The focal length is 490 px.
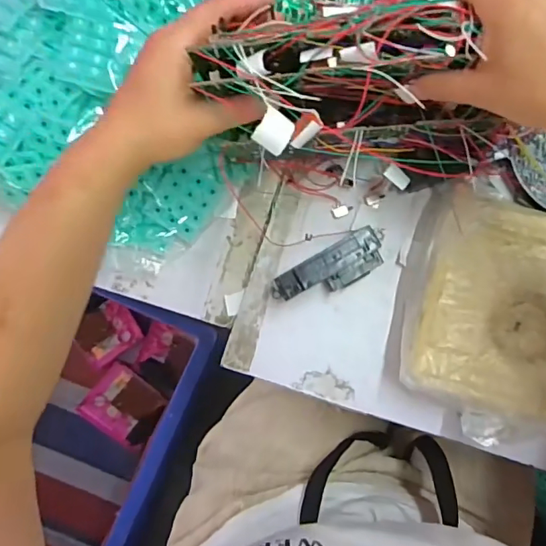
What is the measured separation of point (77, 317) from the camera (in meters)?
0.365

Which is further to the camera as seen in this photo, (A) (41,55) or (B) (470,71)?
(A) (41,55)

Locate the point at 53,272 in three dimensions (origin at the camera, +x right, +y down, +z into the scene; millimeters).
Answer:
(-142, 0, 333)

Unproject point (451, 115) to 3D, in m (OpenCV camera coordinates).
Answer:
(0.130, -0.115, 0.348)

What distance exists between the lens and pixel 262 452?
0.508 m

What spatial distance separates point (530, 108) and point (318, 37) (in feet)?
0.436

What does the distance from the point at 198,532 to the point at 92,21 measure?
0.486 meters

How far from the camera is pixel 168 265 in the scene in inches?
17.71

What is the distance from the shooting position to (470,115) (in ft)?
1.118

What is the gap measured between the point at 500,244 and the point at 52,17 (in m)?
0.417

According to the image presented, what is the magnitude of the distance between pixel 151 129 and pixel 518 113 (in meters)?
0.228

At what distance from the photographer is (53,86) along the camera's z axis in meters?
0.402

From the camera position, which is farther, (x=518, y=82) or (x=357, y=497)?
(x=357, y=497)

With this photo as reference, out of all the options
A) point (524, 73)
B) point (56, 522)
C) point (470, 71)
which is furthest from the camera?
point (56, 522)

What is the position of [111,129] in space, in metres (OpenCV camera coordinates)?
(-0.101, -0.091, 0.321)

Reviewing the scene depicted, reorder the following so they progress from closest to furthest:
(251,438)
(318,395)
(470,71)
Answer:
(470,71) → (318,395) → (251,438)

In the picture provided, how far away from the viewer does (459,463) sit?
526mm

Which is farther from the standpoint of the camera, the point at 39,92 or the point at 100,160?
the point at 39,92

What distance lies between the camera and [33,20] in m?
0.402

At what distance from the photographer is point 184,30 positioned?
0.319 metres

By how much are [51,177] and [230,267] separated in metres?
0.170

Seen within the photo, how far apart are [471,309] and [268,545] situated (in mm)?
249

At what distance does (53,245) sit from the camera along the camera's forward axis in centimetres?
32.7
